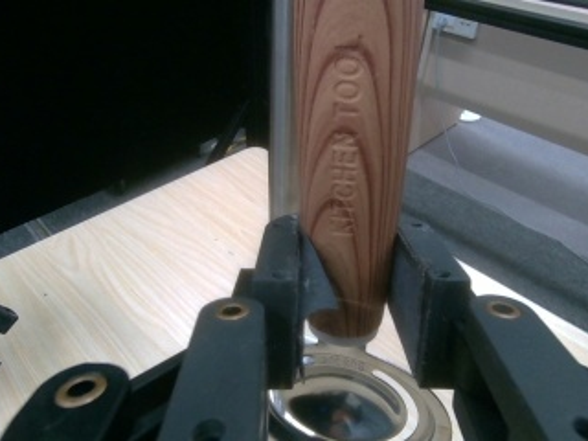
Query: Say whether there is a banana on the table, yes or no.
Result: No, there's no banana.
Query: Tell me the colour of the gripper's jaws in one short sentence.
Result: The gripper's jaws are black.
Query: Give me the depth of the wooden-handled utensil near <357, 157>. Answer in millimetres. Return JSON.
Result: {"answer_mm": 82}
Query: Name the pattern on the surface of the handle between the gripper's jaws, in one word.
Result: Woodgrain
